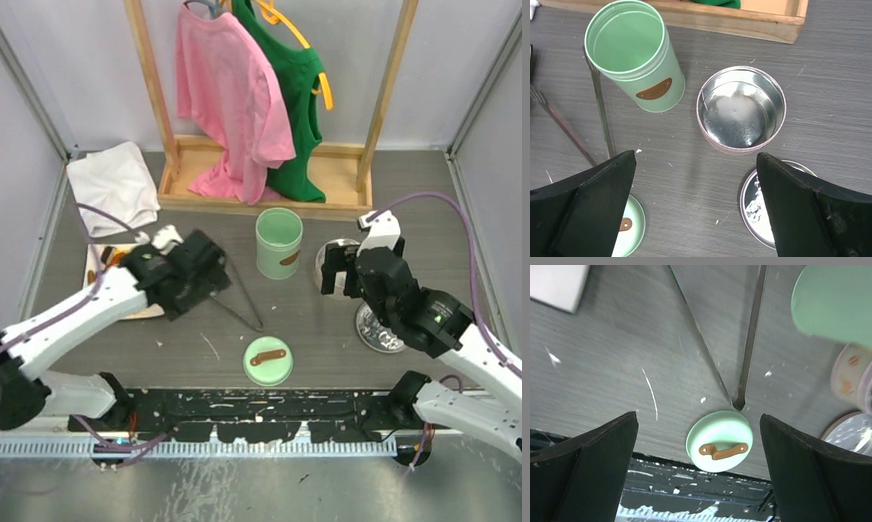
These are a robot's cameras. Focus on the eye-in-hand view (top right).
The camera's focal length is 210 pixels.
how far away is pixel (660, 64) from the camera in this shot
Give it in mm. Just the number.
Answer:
268
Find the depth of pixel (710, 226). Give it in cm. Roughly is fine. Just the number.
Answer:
35
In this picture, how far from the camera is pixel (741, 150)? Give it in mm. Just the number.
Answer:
313
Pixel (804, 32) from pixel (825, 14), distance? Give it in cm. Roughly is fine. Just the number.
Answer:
6
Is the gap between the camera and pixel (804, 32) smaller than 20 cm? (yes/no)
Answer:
No.
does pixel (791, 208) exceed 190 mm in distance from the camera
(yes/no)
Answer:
No.
